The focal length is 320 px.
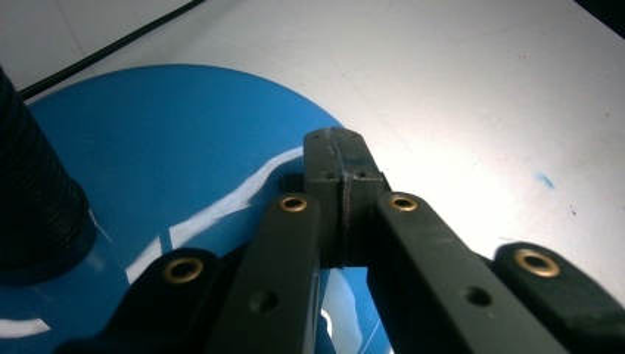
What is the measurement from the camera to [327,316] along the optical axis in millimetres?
93

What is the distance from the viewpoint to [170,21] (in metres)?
0.170

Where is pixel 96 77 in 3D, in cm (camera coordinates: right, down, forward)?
(-7.6, -3.5, 11.1)

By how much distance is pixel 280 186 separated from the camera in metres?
0.105

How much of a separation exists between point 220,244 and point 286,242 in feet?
0.131

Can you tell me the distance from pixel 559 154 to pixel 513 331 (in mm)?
223

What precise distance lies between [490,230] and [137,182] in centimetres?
15.7

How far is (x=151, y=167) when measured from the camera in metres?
0.099

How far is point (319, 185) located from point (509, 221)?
0.134 m

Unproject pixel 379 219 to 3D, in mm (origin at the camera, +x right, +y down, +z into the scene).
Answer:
(15, 9, 71)

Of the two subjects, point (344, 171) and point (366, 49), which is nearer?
point (344, 171)

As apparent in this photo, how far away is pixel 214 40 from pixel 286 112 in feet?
0.261

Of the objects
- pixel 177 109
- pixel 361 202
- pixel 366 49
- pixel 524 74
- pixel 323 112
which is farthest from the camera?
pixel 524 74

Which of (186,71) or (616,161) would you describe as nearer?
(186,71)

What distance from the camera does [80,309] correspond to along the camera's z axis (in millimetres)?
76

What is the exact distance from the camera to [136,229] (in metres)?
0.089

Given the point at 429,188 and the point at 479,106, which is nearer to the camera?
the point at 429,188

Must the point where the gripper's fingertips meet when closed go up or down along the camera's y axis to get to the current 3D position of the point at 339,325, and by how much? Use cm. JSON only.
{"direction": "down", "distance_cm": 4.8}

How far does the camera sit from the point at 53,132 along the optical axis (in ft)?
0.315

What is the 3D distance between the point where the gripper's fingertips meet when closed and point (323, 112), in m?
0.034

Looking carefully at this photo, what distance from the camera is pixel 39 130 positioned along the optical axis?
0.055 meters

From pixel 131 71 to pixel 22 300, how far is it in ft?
0.261

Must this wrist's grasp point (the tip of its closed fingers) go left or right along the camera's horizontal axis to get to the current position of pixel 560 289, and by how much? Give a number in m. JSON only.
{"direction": "right", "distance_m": 0.035}

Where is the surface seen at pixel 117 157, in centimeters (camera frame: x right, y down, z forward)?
(-6.0, -0.6, 9.8)

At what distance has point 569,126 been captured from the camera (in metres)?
0.235

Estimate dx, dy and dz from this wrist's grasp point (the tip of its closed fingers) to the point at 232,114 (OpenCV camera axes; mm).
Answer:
(-35, -19, 11)

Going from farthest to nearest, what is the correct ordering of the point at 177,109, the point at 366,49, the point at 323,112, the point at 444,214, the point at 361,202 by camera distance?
the point at 366,49
the point at 444,214
the point at 323,112
the point at 177,109
the point at 361,202
